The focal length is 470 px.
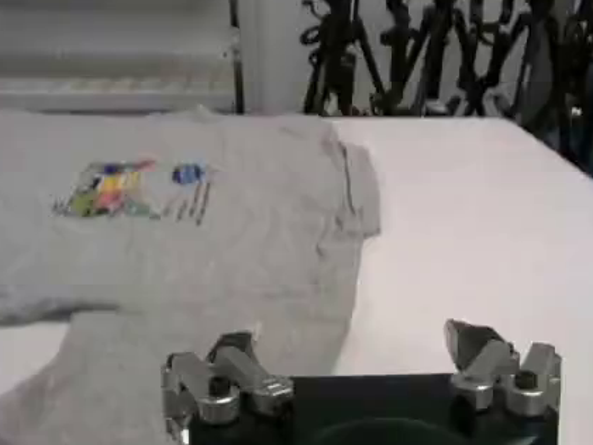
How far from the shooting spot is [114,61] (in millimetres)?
1338

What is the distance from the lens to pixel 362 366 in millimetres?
295

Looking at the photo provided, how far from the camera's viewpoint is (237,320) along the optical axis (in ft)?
1.085

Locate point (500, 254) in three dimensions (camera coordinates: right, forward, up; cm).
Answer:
(18.4, 40.3, -2.8)

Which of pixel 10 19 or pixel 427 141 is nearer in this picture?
pixel 427 141

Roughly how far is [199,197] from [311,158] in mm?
159

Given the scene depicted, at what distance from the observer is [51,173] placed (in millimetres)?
558

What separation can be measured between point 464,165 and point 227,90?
26.45 inches

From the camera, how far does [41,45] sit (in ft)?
4.504

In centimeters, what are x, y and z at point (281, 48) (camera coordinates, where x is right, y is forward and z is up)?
(-4.3, 144.0, 52.5)

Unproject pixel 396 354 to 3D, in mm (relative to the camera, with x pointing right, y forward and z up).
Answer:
(67, 303, -87)

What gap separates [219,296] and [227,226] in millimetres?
105

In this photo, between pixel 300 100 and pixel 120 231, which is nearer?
pixel 120 231

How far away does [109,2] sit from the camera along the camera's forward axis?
52.07 inches

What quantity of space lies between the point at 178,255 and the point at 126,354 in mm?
115

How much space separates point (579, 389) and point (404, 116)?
1049 millimetres

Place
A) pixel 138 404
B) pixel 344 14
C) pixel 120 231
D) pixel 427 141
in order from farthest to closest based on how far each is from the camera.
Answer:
1. pixel 344 14
2. pixel 427 141
3. pixel 120 231
4. pixel 138 404

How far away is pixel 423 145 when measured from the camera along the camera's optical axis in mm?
637

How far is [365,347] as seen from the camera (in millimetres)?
311

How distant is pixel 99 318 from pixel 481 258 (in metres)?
0.307

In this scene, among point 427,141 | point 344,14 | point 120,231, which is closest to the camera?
point 120,231

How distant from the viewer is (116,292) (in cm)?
36.5

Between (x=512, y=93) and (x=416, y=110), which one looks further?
(x=512, y=93)
